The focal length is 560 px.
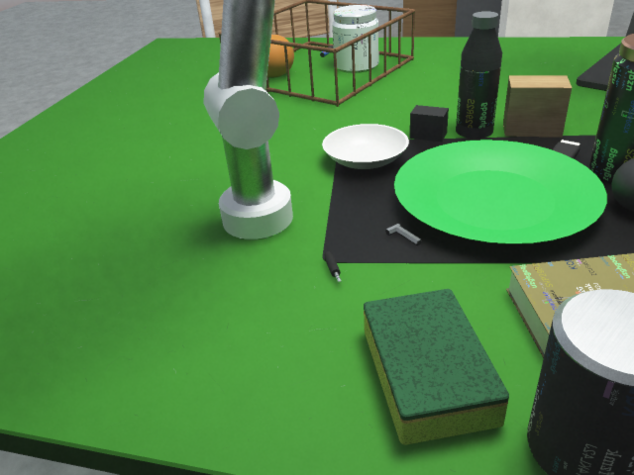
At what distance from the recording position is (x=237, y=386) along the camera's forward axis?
43.4cm

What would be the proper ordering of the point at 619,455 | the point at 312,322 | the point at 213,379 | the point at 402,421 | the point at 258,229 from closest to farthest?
1. the point at 619,455
2. the point at 402,421
3. the point at 213,379
4. the point at 312,322
5. the point at 258,229

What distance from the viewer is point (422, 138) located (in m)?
0.75

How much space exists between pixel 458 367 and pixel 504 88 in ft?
2.04

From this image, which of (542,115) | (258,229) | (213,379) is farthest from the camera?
(542,115)

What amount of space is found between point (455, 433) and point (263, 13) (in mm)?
371

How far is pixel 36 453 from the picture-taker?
422mm

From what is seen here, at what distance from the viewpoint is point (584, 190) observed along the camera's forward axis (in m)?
0.60

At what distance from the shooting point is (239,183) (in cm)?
57.1

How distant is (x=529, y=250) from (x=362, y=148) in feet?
0.90

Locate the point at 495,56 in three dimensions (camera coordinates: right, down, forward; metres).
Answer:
(0.218, -0.221, 0.687)

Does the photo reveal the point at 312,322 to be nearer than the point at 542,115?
Yes

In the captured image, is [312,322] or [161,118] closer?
[312,322]

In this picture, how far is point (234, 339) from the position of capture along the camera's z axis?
0.47 m

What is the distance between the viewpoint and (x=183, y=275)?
552mm

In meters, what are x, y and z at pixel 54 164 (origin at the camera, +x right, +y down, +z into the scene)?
(-0.361, -0.100, 0.777)

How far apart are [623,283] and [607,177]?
0.684ft

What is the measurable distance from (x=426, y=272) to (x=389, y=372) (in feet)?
0.52

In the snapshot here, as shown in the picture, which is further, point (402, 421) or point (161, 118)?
point (161, 118)

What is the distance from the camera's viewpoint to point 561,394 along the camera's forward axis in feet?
1.03

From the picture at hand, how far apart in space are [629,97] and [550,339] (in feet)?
1.21

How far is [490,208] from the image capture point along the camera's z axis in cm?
60.1

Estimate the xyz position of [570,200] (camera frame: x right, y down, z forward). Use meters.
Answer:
(0.267, -0.039, 0.593)
